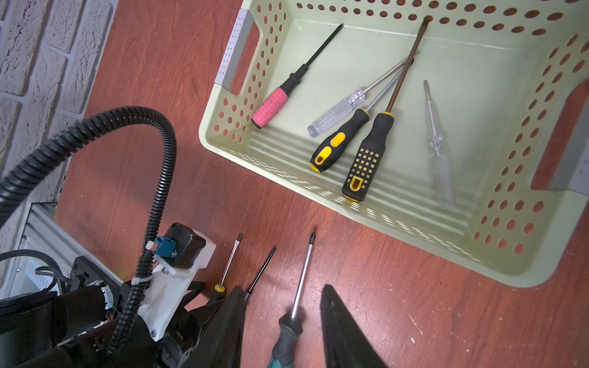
- Please check if the fingers are aligned to the screwdriver at (273,104) within 1.2 inches. (Y/N)
- N
- How far does the hand need to go straight ahead to be even with the black-and-yellow handle at (371,151)?
- ~5.7 inches
- Determine if the end effector, advanced 10 inches along its pointing direction, would still be short of the screwdriver at (273,104). (Y/N)
- N
